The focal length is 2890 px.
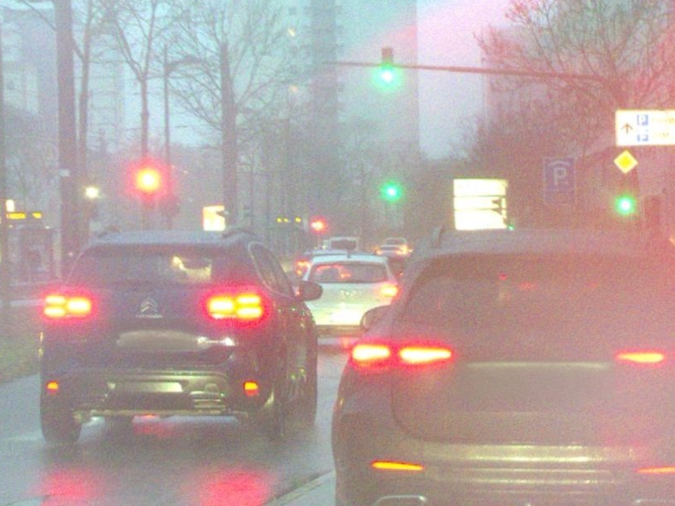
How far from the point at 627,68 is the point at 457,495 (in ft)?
180

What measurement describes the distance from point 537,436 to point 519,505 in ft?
1.00

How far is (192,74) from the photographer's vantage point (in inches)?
2752

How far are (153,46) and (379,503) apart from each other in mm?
58104

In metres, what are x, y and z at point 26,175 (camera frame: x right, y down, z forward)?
(-4.66, -1.15, 43.67)

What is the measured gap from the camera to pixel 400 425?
12.3m

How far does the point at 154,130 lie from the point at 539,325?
366 inches

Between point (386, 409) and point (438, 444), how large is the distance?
0.88ft

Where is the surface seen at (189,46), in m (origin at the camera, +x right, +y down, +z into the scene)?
(-3.56, -4.92, 69.82)

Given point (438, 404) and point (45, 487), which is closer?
point (438, 404)

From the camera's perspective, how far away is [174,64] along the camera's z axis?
229ft

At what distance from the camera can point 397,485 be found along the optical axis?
40.5ft

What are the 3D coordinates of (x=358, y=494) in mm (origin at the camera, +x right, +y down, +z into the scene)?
(88, 1021, 12295)

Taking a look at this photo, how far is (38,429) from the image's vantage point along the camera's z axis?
70.1ft

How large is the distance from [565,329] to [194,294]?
9145 mm

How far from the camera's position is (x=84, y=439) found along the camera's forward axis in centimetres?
2129

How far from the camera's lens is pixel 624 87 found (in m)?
66.5

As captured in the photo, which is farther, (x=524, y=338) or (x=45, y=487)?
(x=45, y=487)

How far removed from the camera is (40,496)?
21027 mm

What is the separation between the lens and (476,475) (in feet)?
40.4
